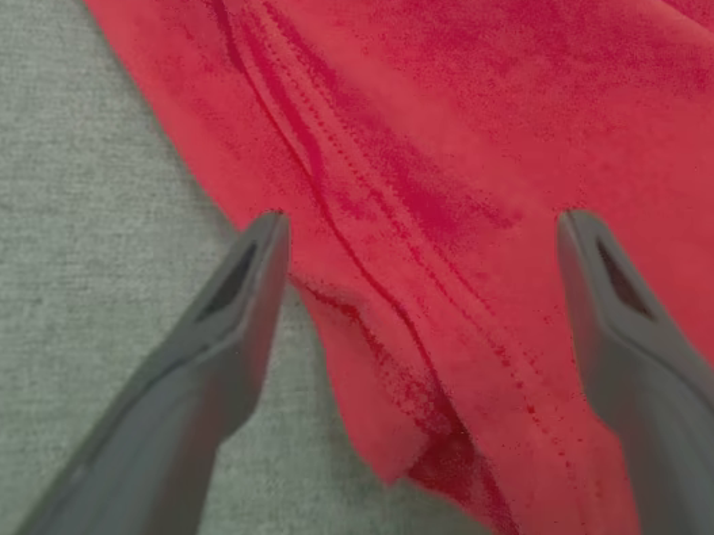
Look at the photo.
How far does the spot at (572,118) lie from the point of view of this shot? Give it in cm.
Roughly 18.0 centimeters
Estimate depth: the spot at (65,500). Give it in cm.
Roughly 6.7 centimeters
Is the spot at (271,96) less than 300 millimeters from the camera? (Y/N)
Y
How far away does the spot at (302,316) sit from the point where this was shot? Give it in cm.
Roughly 15.6 centimeters
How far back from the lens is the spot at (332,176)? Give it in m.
Roughly 0.159 meters
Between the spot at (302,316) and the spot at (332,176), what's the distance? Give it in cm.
Roughly 3.4 centimeters
